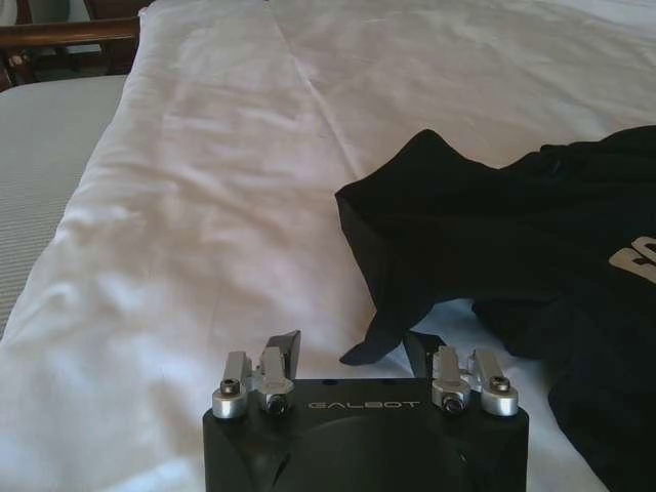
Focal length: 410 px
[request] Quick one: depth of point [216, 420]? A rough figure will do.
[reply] Roughly 13 cm from the viewpoint.
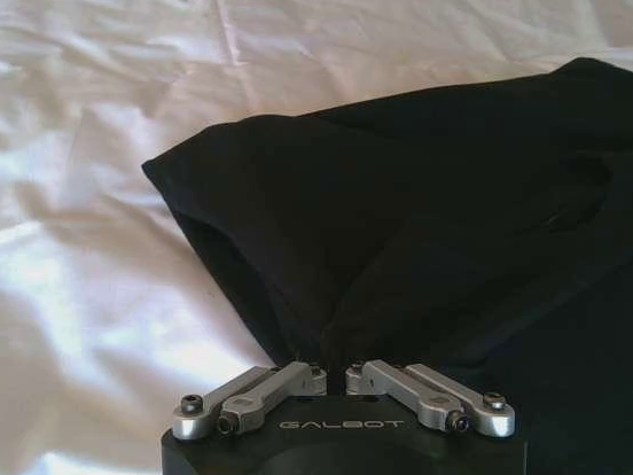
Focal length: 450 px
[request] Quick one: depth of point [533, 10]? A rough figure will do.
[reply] Roughly 70 cm from the viewpoint.
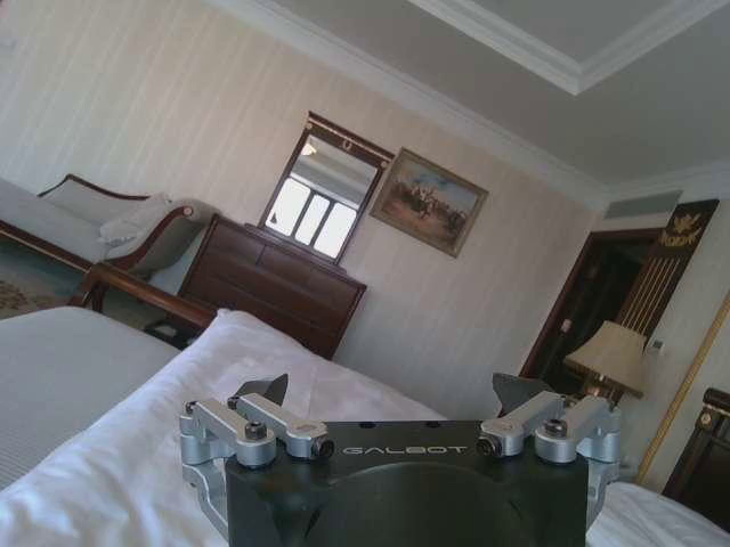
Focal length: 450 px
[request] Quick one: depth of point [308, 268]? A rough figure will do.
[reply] Roughly 314 cm from the viewpoint.
